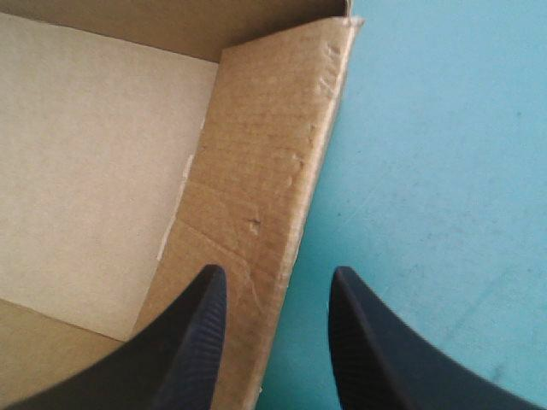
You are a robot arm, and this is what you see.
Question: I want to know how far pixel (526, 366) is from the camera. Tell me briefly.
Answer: Depth: 228 millimeters.

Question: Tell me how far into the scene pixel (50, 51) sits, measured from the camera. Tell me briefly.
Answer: Close to 275 millimeters.

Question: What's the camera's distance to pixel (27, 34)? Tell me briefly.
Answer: About 277 millimeters.

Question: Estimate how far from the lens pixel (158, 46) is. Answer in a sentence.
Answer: Pixel (158, 46) sits about 261 millimeters away.

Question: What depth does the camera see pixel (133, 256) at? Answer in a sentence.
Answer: I'd estimate 253 millimeters.

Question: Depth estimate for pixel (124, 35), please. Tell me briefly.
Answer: About 259 millimeters.

